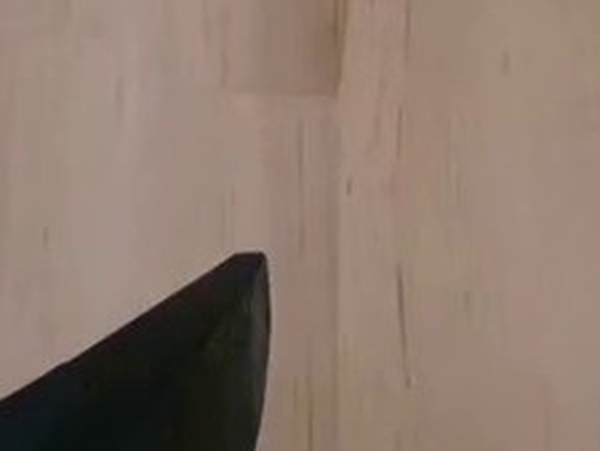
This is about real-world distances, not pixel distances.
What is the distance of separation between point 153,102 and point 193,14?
0.079 ft

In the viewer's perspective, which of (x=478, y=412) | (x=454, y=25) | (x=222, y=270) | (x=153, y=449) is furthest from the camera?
(x=454, y=25)

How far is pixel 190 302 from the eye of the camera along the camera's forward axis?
0.091m

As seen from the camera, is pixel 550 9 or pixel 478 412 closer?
pixel 478 412

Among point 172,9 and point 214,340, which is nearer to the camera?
point 214,340

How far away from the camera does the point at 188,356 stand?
0.259 ft

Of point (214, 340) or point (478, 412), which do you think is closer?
point (214, 340)

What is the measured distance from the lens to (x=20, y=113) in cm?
19.8

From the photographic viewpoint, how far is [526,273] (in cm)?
19.4

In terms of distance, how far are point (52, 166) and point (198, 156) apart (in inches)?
1.24

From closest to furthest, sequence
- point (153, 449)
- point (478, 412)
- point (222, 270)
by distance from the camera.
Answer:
point (153, 449) → point (222, 270) → point (478, 412)

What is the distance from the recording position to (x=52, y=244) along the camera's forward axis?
0.628ft

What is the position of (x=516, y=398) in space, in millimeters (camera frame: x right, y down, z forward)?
(47, 38, 188)

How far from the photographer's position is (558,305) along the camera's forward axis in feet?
0.633

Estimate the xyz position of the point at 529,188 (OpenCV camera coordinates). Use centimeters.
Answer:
(5.4, -0.9, 19.9)

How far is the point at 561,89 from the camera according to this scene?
20.5 centimetres

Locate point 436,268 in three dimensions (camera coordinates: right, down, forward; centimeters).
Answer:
(3.1, 0.9, 19.4)

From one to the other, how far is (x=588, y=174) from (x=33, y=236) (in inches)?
4.96

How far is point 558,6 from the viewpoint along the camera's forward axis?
0.210m

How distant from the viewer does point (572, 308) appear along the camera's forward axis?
0.193 meters

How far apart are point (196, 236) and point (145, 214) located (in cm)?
1.2

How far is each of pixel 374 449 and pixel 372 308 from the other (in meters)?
0.029

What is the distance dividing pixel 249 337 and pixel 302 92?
0.378 ft
